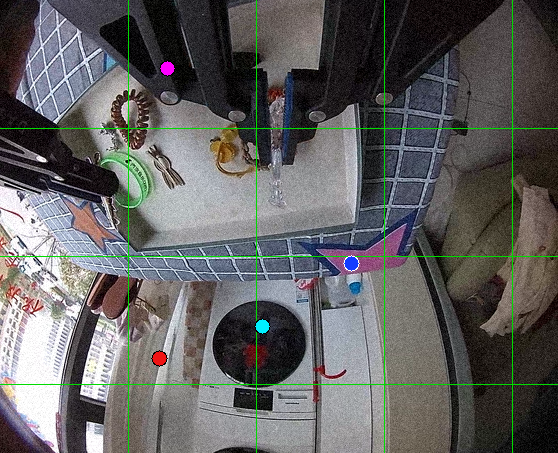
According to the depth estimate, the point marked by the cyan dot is 1061mm from the camera.
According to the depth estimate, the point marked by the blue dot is 317mm from the camera.
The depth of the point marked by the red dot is 881mm.
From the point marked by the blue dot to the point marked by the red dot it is 1152mm.
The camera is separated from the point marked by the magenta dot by 47mm.
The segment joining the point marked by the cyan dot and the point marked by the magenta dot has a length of 1169mm.
